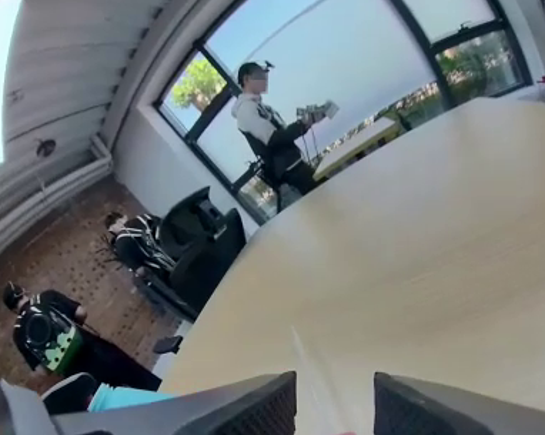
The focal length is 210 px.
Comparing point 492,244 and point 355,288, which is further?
point 355,288

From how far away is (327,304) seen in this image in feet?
0.850

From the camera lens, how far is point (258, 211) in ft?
10.003

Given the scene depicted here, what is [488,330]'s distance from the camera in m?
0.090

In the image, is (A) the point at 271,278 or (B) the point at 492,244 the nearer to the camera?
(B) the point at 492,244

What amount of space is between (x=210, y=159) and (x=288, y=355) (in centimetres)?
285.7

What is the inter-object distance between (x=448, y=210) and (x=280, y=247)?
43.0 cm

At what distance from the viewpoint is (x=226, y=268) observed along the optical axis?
98.0 centimetres

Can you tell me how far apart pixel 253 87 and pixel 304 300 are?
167.4cm

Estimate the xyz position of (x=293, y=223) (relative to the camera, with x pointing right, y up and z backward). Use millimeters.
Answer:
(63, -17, -684)

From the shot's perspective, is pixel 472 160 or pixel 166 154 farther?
pixel 166 154

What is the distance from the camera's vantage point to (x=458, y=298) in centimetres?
12.9

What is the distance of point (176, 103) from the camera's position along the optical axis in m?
2.640

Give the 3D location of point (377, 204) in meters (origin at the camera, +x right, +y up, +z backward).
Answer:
(0.195, 0.031, -0.381)

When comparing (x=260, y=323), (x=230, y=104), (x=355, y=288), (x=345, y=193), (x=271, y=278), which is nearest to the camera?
(x=355, y=288)

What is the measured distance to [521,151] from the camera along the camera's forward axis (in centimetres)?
19.0

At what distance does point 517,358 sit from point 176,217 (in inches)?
35.13

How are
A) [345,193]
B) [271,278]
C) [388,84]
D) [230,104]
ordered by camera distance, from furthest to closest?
1. [230,104]
2. [388,84]
3. [345,193]
4. [271,278]

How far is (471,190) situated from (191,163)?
2.829 m

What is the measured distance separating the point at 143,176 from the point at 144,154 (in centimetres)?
30.8

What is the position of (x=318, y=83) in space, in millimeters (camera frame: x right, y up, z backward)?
(395, 1378, -2090)

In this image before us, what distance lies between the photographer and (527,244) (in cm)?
10.7

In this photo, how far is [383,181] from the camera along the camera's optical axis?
0.452 metres
